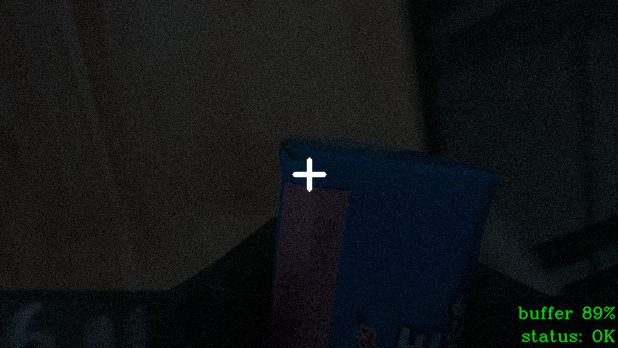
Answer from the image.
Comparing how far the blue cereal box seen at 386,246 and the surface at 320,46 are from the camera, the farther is the surface at 320,46.
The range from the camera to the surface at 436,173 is 5.2 cm.
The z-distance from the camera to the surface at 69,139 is 18.6 cm.
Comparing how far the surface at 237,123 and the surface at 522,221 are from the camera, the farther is the surface at 522,221.
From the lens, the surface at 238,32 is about 20.8 cm away.
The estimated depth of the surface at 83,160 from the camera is 18.9 cm.
